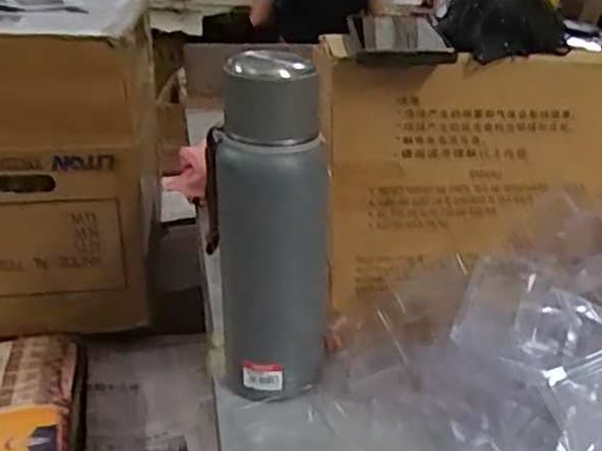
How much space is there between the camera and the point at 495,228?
2.128 feet

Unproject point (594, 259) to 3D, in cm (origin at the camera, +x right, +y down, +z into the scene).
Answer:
(25.3, 2.9, 58.6)

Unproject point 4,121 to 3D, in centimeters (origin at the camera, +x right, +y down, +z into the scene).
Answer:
(-41.7, -14.8, 110.8)

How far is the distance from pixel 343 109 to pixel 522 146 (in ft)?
0.540

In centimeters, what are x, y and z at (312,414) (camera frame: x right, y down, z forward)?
(1.0, 15.3, 58.1)

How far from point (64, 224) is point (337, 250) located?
0.663 meters

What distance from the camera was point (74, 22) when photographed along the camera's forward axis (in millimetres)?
1223

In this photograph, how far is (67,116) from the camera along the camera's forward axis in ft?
3.595

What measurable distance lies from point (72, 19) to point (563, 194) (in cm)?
90.0

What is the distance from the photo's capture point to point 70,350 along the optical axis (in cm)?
120.5

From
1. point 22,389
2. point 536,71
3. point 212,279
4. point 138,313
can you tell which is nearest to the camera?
point 536,71

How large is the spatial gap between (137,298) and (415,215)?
0.714 m

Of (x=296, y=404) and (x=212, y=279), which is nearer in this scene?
(x=296, y=404)

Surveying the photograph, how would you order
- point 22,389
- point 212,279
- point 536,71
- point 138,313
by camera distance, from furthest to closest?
point 138,313 → point 22,389 → point 212,279 → point 536,71

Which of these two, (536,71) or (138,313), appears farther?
(138,313)

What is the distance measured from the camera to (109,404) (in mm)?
1222

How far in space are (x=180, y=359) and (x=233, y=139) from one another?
0.854m

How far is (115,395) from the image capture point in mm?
1238

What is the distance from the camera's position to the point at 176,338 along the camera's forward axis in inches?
54.20

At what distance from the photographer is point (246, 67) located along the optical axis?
513 mm

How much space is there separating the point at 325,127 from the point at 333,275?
0.461 ft

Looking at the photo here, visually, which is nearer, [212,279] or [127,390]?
[212,279]

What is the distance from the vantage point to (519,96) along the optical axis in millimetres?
599
